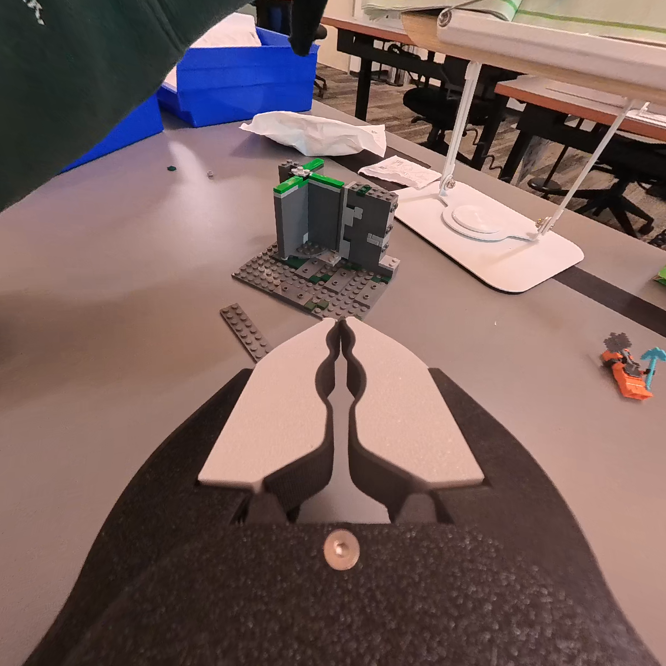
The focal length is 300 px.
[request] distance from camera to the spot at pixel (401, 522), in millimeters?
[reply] Roughly 55 mm
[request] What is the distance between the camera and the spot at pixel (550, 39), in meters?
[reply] Roughly 0.231 m
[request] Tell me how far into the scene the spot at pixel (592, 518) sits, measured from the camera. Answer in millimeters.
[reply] Roughly 165 mm
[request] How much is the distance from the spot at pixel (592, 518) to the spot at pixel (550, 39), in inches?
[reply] Roughly 13.4 in
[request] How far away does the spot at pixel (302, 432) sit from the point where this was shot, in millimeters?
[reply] Roughly 74 mm
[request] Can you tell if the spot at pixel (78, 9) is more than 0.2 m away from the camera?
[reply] No
